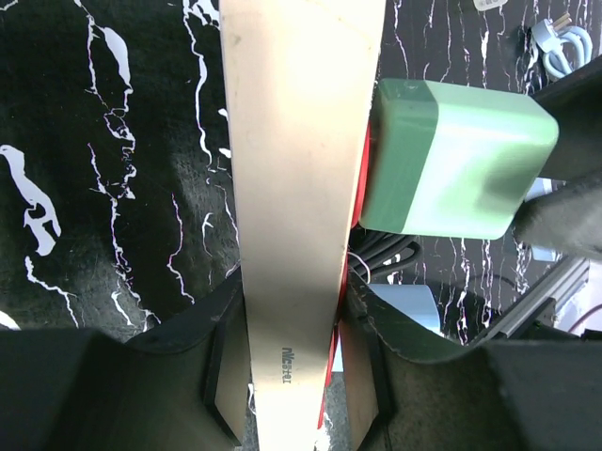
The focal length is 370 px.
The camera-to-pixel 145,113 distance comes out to 19.4 cm.
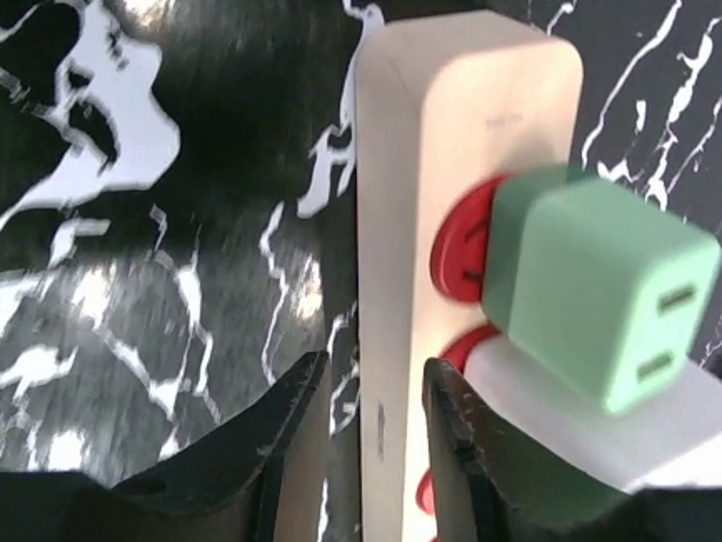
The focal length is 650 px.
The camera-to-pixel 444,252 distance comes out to 15.3 cm.
